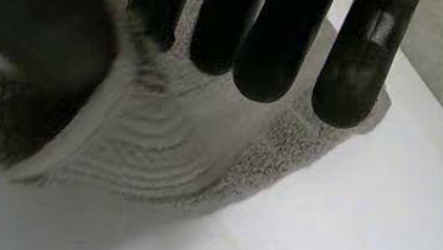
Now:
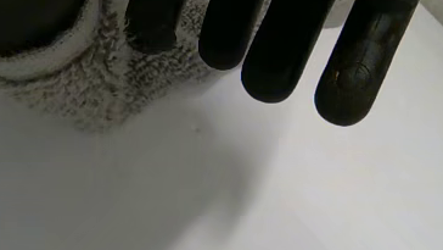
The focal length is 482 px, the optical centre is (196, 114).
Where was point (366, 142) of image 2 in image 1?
out of view
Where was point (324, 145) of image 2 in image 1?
out of view
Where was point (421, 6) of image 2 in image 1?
out of view
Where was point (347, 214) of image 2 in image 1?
out of view
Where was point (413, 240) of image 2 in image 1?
out of view
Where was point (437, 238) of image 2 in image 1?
out of view
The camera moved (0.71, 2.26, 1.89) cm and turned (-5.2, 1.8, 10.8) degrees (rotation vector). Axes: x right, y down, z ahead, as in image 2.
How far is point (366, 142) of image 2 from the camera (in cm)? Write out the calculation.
In image 1: out of view, so can't triangulate
Estimated depth ≈ 26.1 cm
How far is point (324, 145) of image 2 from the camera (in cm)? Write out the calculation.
In image 1: out of view, so can't triangulate
Estimated depth ≈ 23.1 cm
